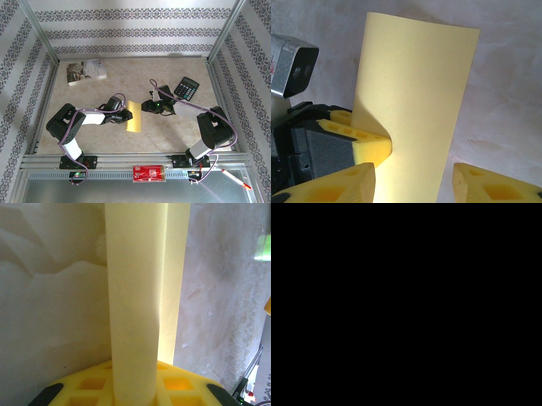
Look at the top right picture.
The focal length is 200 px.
Q: What's the camera depth reading for point (382, 50)? No need to be exact. Don't use digits.
A: Seventeen centimetres
Q: What distance is there between the paper near (415, 86) and point (493, 45)? No need to be exact. Don't use digits.
A: Seven centimetres
Q: Can you tell how far the paper near (415, 86) is from the camera? No need to be exact. Don't use digits.
A: Sixteen centimetres
Q: how far point (469, 122) from point (437, 150)
No need to be exact. Don't use digits.
A: Four centimetres
Q: Find the depth of point (423, 187). No need to be exact. Don't use digits.
A: Seventeen centimetres
Q: Is point (437, 150) nearer the camera than point (493, 45), or is it the reverse?
A: Point (493, 45)
Q: From where this photo was taken, how far away is point (285, 90)? No need to be exact. Don't use digits.
A: Fifteen centimetres
